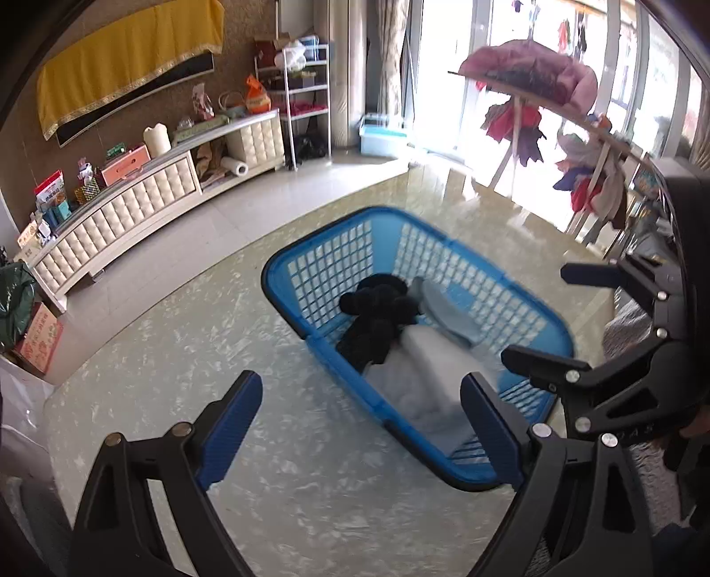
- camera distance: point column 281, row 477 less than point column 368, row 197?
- yep
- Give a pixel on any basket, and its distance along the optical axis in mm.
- column 329, row 275, 298 mm
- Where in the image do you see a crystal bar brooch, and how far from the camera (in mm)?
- can't see any crystal bar brooch
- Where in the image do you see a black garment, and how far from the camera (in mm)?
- column 377, row 311, 248 mm
